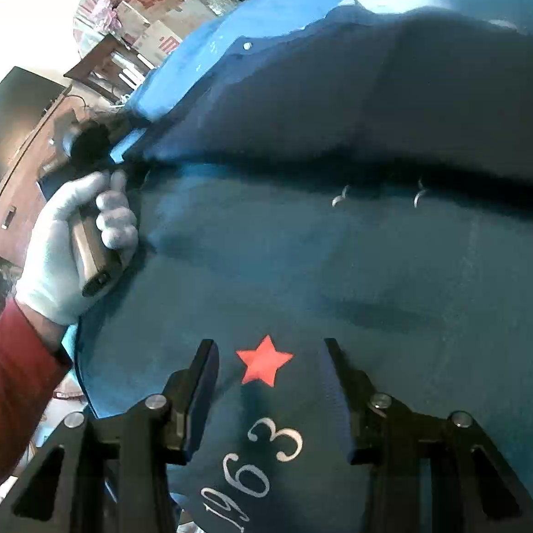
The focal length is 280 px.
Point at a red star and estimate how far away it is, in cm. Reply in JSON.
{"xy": [263, 362], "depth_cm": 13.1}
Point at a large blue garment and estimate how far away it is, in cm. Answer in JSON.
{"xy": [467, 264], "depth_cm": 9.9}
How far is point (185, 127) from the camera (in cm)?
22.1
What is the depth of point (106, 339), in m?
0.20
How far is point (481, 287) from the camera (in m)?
0.09
